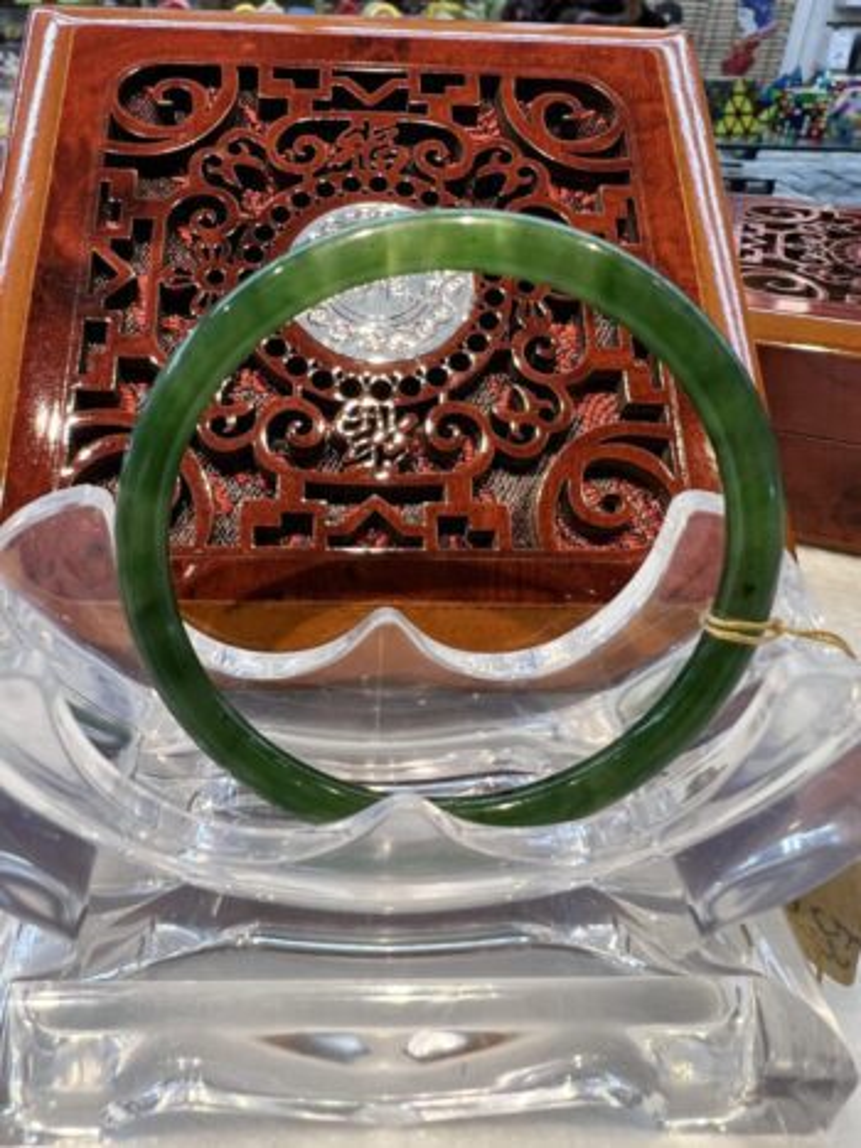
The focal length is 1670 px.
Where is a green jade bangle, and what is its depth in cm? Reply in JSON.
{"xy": [490, 256], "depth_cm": 17.5}
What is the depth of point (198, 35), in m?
0.26
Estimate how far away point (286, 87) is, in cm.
26.0
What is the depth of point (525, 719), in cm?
22.4
